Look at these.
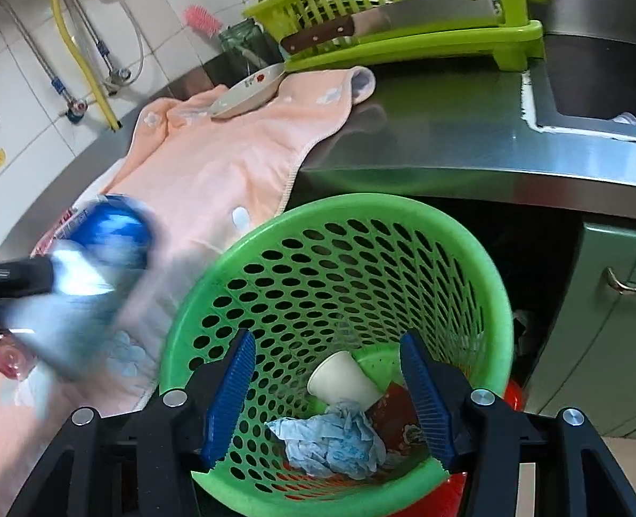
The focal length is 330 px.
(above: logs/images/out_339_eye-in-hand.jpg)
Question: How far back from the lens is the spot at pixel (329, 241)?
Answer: The depth of the spot at pixel (329, 241) is 12.9in.

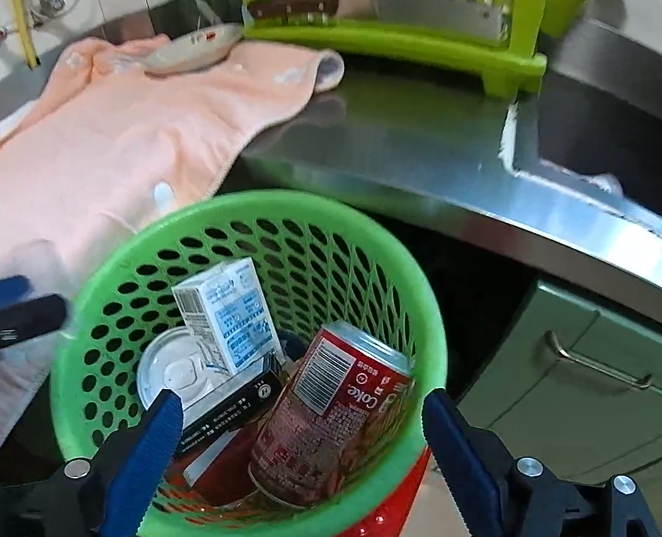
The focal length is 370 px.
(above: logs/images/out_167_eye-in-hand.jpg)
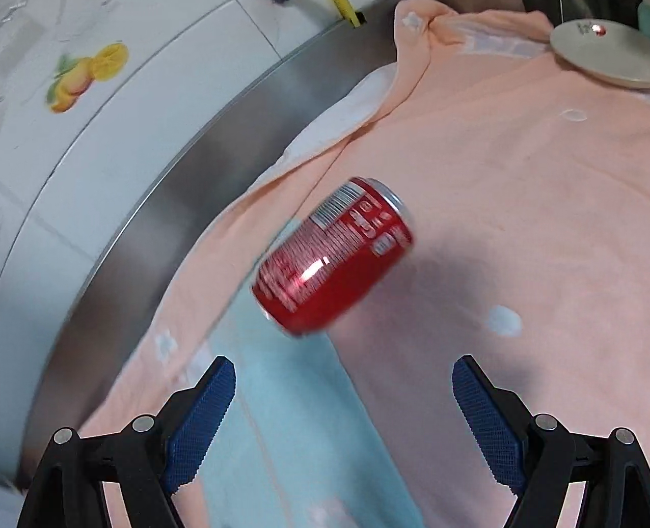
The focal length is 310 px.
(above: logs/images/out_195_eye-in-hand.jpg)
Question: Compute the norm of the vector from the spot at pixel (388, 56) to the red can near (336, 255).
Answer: Measured point to point, the spot at pixel (388, 56) and the red can near (336, 255) are 14.1in apart.

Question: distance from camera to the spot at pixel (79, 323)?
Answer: The depth of the spot at pixel (79, 323) is 11.1in.

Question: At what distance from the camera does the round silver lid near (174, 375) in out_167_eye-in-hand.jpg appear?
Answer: The camera sees the round silver lid near (174, 375) in out_167_eye-in-hand.jpg at a depth of 11.7in.

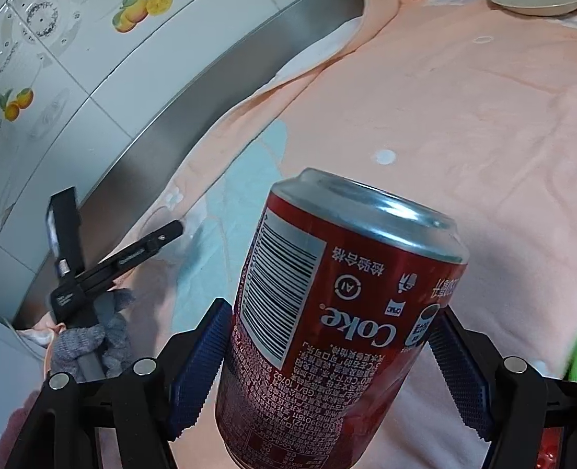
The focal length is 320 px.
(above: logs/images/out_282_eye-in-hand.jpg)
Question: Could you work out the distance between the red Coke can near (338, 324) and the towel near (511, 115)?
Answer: The Euclidean distance from the red Coke can near (338, 324) to the towel near (511, 115) measures 10.2in.

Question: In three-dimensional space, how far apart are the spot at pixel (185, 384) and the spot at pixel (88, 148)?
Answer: From the spot at pixel (185, 384) to the spot at pixel (88, 148) it is 19.5in.

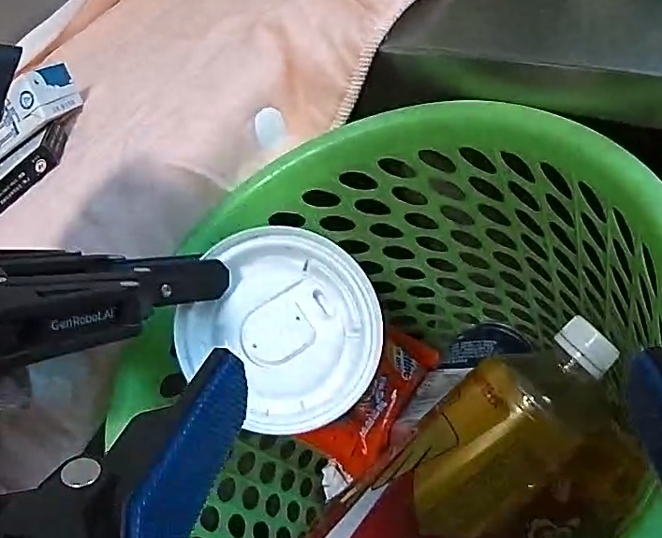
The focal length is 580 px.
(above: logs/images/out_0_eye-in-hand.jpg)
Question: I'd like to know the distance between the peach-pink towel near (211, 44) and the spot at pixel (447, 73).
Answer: The distance separating the peach-pink towel near (211, 44) and the spot at pixel (447, 73) is roughly 7.3in.

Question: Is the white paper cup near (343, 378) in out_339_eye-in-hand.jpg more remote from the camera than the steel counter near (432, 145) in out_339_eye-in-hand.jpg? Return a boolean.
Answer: true

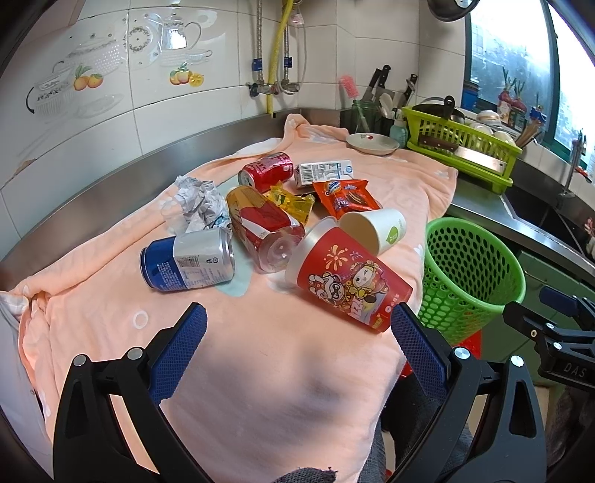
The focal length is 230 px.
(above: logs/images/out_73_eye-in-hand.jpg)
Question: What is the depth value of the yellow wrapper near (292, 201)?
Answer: In this image, the depth of the yellow wrapper near (292, 201) is roughly 13.3in.

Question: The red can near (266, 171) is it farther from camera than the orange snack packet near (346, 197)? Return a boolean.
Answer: true

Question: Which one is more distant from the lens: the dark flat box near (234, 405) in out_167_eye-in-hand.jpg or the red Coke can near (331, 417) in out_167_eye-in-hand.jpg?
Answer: Between the red Coke can near (331, 417) in out_167_eye-in-hand.jpg and the dark flat box near (234, 405) in out_167_eye-in-hand.jpg, the one that lies farther from the camera is the dark flat box.

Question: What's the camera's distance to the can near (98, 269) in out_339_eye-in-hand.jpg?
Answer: In camera coordinates, the can near (98, 269) in out_339_eye-in-hand.jpg has a depth of 5.7in.

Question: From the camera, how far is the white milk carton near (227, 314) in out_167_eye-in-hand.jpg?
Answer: The white milk carton near (227, 314) in out_167_eye-in-hand.jpg has a depth from the camera of 11.2in.

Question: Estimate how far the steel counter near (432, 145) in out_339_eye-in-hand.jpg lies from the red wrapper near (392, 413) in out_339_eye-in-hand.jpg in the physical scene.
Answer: As the crow flies, the red wrapper near (392, 413) in out_339_eye-in-hand.jpg to the steel counter near (432, 145) in out_339_eye-in-hand.jpg is 10.7in.

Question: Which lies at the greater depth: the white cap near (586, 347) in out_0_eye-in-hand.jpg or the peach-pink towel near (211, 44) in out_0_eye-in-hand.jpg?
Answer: Between the white cap near (586, 347) in out_0_eye-in-hand.jpg and the peach-pink towel near (211, 44) in out_0_eye-in-hand.jpg, the more distant from the lens is the peach-pink towel.

